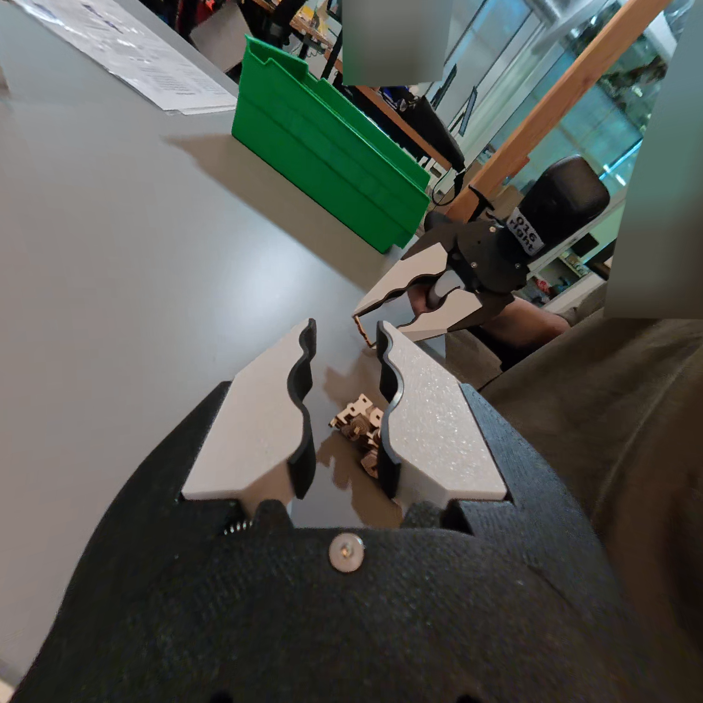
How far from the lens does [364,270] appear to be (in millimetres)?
390

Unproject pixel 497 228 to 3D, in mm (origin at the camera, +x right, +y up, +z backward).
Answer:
(133, 111, -268)

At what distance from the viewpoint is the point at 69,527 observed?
11.1cm

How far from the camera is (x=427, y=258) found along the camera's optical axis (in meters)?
0.26

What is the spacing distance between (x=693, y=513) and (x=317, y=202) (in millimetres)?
475

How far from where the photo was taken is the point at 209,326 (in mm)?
200

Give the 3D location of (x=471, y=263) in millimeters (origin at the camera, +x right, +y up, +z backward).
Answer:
(104, 76, -257)

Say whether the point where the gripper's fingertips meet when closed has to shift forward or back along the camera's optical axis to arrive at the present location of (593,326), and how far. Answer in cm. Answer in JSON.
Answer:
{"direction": "forward", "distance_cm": 15.2}

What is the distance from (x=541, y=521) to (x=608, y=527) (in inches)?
8.03

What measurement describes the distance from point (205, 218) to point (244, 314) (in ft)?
0.37

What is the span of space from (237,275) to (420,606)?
0.25 meters

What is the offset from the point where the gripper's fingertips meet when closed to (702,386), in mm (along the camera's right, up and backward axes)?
(246, -39, -54)

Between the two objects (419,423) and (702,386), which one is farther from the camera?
(702,386)

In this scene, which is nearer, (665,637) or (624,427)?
(665,637)

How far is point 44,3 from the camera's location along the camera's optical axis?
1.065ft

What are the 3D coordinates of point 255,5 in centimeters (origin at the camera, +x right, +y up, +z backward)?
(-76.1, 275.0, -234.3)

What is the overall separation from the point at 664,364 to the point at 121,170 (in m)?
0.47

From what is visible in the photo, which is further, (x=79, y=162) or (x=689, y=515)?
(x=79, y=162)

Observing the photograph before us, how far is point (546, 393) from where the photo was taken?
1.009 feet

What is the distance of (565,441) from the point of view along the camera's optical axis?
26.0 centimetres

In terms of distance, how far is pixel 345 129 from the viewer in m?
0.36

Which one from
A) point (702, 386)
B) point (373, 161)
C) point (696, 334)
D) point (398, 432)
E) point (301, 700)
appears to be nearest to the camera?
point (301, 700)

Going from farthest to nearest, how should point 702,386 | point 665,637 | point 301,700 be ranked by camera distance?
point 702,386
point 665,637
point 301,700

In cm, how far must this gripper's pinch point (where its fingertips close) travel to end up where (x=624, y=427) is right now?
24.6

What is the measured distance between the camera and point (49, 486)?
115mm

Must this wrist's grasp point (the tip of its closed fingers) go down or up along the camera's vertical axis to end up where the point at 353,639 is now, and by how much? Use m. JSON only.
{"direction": "down", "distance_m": 0.055}

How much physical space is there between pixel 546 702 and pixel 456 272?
275mm
